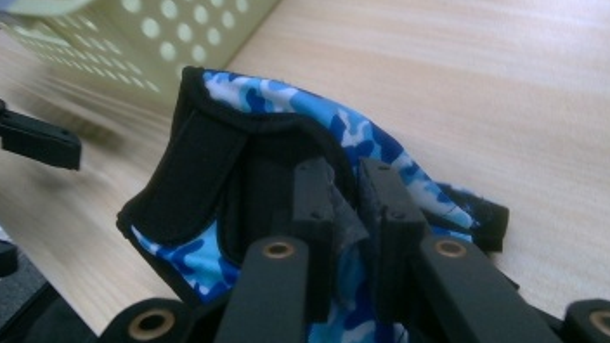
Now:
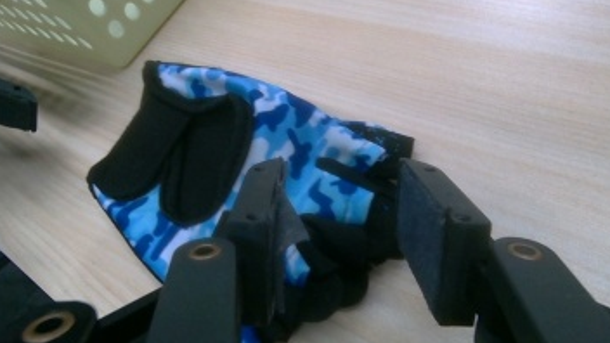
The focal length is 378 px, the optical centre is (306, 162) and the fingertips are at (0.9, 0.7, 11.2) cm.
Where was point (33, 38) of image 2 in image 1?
[98, 78]
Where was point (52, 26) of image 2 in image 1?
[122, 70]
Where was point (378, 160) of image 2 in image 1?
[471, 226]
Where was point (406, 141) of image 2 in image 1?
[500, 211]
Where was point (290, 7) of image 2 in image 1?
[359, 49]
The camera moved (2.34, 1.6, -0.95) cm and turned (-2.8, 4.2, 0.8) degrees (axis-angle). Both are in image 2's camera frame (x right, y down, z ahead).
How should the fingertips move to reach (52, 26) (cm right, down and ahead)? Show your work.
Same point in image 1: (122, 70)
Lens distortion: small
Without the rotation = (122, 70) rotated by (2.8, -4.2, -0.8) degrees = (82, 49)
Parallax in x = 82 - 52 = 30 px
Pixels from centre = 82 - 306 = -224 px
Depth = (focal length · move right - pixels from centre · move ahead) / parallax = (378 · 2.34 - (-224) · (-0.95)) / 30 = (884.52 - 212.8) / 30 = 671.72 / 30 = 22.4 cm
Right of the camera ≈ -15.2 cm
Down from the camera ≈ -8.1 cm
From the fingertips = (right, down, depth) - fingertips = (-15.2, -8.1, 22.4) - (0.9, 0.7, 11.2) = (-16.1, -8.8, 11.2) cm
Is that point where the fingertips would close? no
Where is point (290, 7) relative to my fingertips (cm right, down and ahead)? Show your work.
Same point in image 1: (359, 49)
Lens distortion: small
Without the rotation = (359, 49) rotated by (2.8, -4.2, -0.8) degrees = (330, 29)
Parallax in x = 330 - 290 = 40 px
Pixels from centre = 330 - 306 = 24 px
Depth = (focal length · move right - pixels from centre · move ahead) / parallax = (378 · 2.34 - 24 · (-0.95)) / 40 = (884.52 - (-22.8)) / 40 = 907.32 / 40 = 22.7 cm
Right of the camera = (x - centre x) · depth / focal length = (290 - 306) · 22.7 / 378 = -1.0 cm
Down from the camera = (y - centre y) · depth / focal length = (7 - 162) · 22.7 / 378 = -9.3 cm
From the fingertips = (right, down, depth) - fingertips = (-1.0, -9.3, 22.7) - (0.9, 0.7, 11.2) = (-1.9, -10.0, 11.5) cm
Is that point where the fingertips would close? no
